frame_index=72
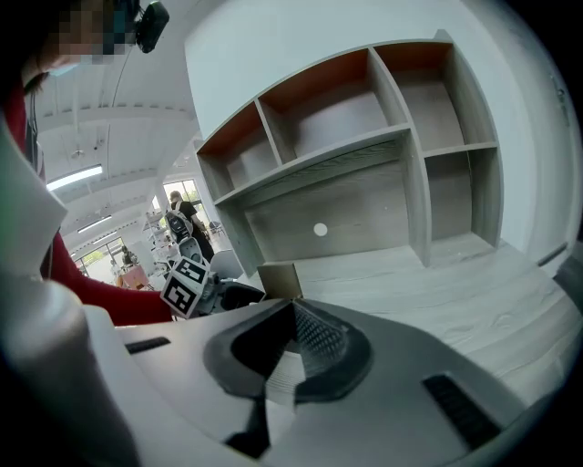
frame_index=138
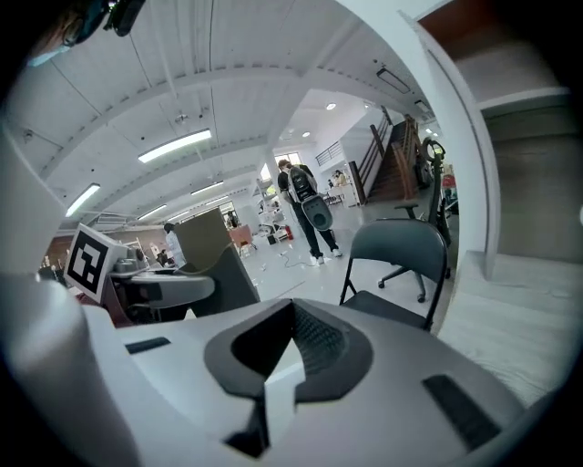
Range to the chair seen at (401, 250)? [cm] 42.4
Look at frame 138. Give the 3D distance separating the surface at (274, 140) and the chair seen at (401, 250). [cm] 347.9
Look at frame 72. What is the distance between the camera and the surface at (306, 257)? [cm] 55.7
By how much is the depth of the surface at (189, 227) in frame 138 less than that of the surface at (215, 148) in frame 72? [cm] 24.6
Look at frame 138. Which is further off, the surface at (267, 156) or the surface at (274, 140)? surface at (267, 156)
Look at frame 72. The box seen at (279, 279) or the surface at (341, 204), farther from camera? surface at (341, 204)
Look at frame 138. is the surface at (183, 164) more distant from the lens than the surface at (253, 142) No
